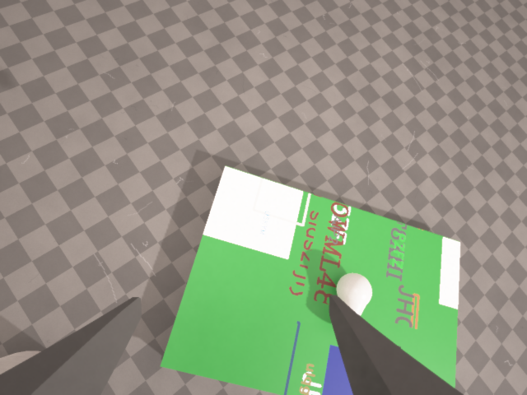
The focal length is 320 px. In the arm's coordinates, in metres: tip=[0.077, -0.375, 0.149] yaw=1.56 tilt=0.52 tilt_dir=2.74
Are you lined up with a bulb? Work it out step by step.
Bulb: pixel (354, 291)
Going straight down, the gripper lands at: (214, 300)
Error right in the image: about 0.092 m
Error up in the image: about 0.004 m
Image right, in the arm's axes = (cos(yaw), sin(yaw)) = (cos(1.56), sin(1.56)) = (0.011, 1.000)
Image up, in the arm's axes = (-sin(yaw), cos(yaw)) = (-1.000, 0.011)
Move = error right * image right + error up * image up = 0.092 * (0.011, 1.000) + 0.004 * (-1.000, 0.011) = (-0.003, 0.092) m
New position = tip + move = (0.077, -0.375) + (-0.003, 0.092) = (0.074, -0.283) m
Length of the move = sqrt((-0.003)^2 + 0.092^2) = 0.092 m
Lined up (within 0.02 m)? 0.092 >= 0.02, so no
